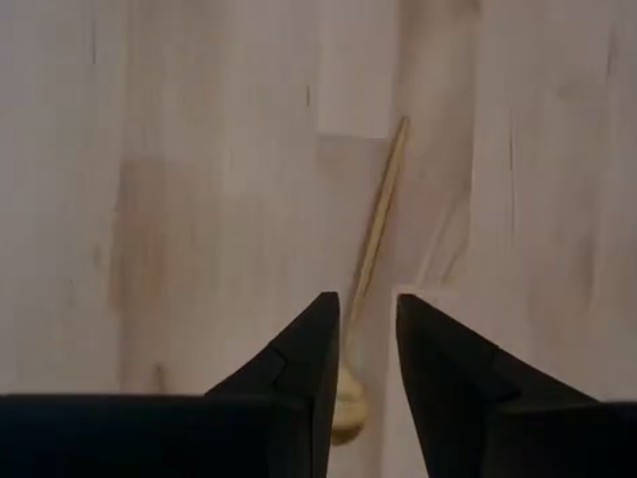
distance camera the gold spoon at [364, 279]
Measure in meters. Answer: Approximately 0.234 meters.
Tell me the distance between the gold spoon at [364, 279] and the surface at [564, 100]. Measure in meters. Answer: Estimated: 0.170 meters.
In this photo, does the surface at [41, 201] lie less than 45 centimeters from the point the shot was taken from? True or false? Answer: True
